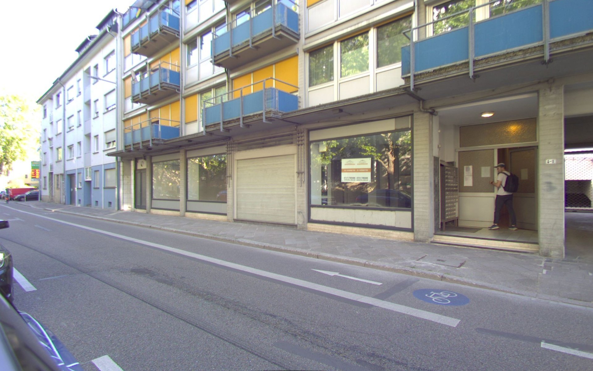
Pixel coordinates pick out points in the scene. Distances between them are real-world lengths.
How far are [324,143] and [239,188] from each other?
14.3 ft

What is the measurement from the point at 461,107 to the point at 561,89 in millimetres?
1905

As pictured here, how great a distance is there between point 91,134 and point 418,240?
89.3ft

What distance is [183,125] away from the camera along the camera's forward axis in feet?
51.8

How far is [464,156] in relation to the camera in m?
9.46

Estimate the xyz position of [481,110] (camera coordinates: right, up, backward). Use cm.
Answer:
(485, 184, -786)

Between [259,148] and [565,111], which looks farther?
[259,148]

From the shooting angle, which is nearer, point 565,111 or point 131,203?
point 565,111

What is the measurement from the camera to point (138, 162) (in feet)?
64.5

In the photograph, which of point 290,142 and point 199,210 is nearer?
point 290,142

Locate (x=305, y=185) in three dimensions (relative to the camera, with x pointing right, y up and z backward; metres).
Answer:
(0.46, -0.01, -10.43)

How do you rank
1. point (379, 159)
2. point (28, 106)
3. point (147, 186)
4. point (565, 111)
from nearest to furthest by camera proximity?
1. point (565, 111)
2. point (379, 159)
3. point (147, 186)
4. point (28, 106)

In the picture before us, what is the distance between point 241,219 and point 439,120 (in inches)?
320

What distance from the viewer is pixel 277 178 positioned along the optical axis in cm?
1147

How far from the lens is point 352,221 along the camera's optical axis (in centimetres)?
933

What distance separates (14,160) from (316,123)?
95149 millimetres

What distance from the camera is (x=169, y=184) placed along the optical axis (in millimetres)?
19281

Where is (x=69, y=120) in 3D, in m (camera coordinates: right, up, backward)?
(-22.16, 6.25, -30.76)

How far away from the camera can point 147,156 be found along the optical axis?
60.8 feet

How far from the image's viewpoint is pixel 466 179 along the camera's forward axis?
9395 millimetres

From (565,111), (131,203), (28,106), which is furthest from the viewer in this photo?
(28,106)

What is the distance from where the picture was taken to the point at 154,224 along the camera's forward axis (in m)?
13.6

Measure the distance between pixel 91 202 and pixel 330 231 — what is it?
23.9 meters
